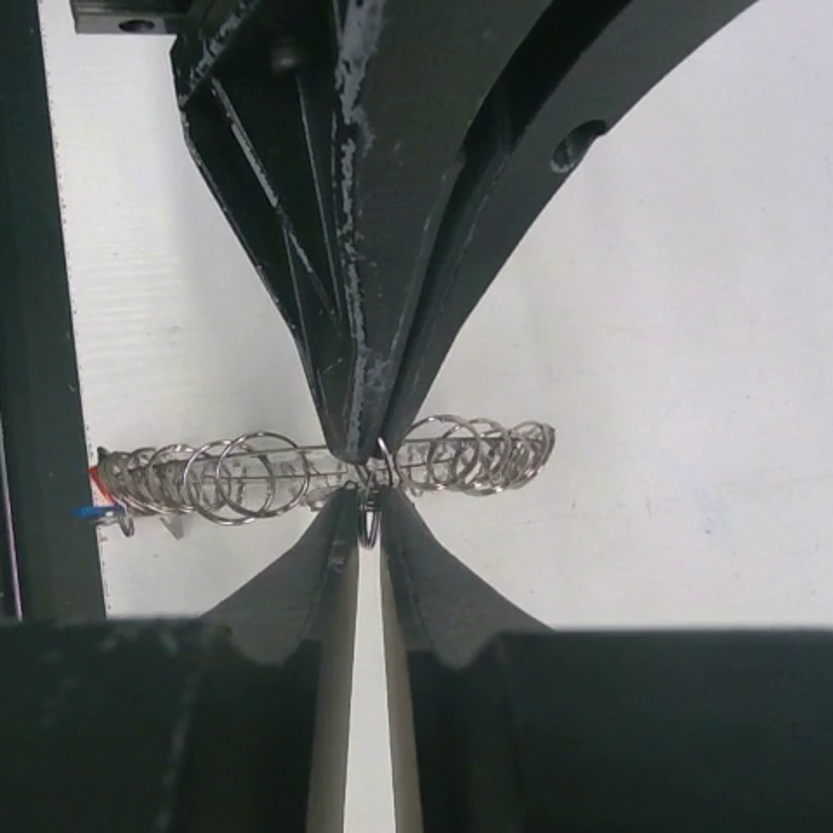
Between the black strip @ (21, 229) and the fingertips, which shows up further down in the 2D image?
In the 2D image, the fingertips appear further down.
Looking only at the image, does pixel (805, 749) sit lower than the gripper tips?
Yes.
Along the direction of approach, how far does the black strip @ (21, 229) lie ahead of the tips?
It's 17.8 centimetres.
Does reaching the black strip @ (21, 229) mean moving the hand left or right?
Left, that's it.
